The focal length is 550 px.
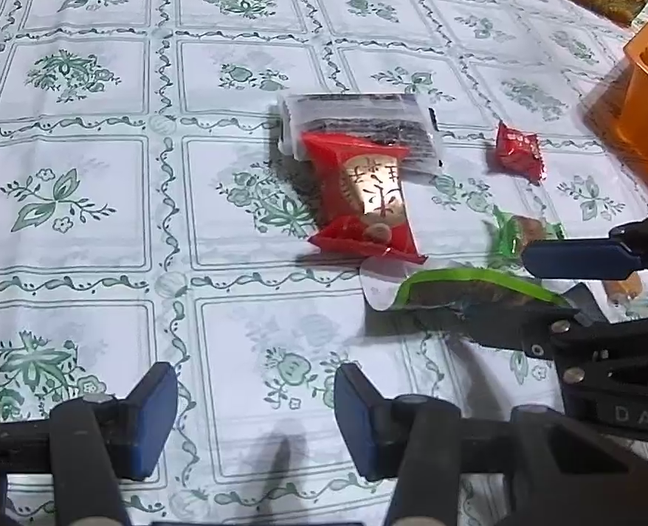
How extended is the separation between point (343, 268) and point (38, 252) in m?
0.13

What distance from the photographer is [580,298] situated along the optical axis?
0.710 ft

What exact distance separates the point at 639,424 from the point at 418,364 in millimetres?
103

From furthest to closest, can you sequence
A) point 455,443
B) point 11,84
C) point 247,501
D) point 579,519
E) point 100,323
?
point 11,84 > point 100,323 > point 247,501 > point 455,443 > point 579,519

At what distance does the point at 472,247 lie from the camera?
269 mm

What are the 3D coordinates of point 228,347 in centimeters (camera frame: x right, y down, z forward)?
(-3.7, 3.3, 21.0)

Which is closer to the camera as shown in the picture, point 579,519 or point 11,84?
point 579,519

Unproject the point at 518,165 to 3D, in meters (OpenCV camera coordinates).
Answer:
(0.115, -0.056, 0.305)

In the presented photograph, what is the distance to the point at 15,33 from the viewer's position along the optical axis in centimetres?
27.9

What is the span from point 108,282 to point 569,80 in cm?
37.3

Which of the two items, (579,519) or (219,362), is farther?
(219,362)

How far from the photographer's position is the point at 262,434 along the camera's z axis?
195mm

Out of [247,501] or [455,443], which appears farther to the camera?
[247,501]

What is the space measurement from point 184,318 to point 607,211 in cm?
26.4

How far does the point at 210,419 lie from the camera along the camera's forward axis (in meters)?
0.19

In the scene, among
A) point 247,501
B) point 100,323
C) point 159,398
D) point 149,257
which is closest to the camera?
point 159,398

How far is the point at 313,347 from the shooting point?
21.9 centimetres

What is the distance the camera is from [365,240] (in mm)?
231

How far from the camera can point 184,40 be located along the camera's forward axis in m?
0.30

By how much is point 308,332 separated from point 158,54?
18.8 centimetres

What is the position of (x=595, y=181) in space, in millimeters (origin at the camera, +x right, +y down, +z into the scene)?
(180, -51, 328)

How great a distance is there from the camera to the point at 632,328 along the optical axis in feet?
0.53
